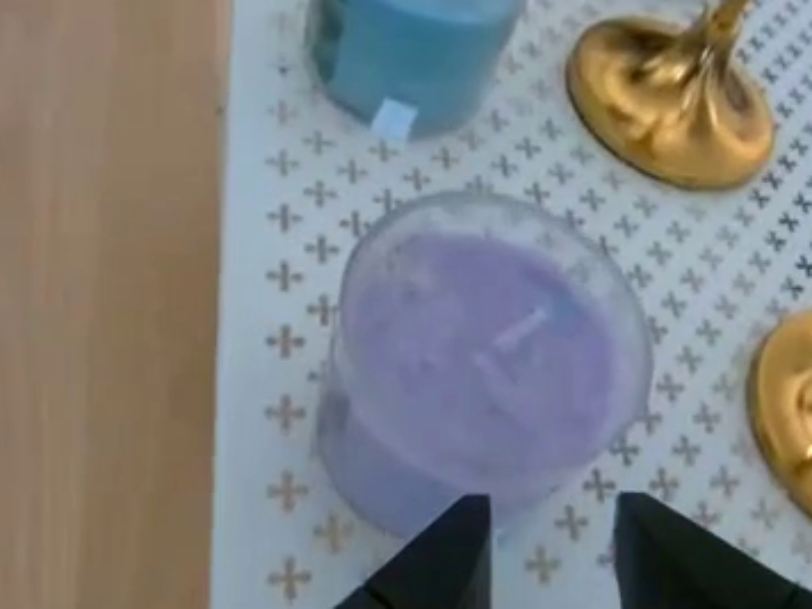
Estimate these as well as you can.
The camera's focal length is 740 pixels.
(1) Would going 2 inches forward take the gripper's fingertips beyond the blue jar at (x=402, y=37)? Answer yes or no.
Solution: no
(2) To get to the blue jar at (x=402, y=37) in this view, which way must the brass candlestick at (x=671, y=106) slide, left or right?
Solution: left
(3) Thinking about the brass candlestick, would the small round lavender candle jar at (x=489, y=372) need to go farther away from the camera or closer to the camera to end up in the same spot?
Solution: farther
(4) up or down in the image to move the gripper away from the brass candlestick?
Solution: down
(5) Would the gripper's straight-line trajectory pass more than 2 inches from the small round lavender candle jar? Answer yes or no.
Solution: no
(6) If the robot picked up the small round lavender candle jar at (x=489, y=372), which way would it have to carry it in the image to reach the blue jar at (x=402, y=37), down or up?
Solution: up
